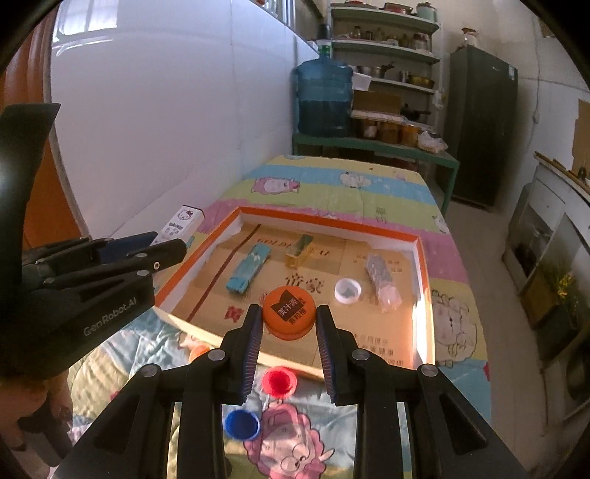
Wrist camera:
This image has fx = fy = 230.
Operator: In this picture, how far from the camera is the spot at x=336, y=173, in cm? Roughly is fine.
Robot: 58
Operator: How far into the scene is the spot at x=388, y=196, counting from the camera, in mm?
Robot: 475
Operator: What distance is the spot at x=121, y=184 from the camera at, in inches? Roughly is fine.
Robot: 10
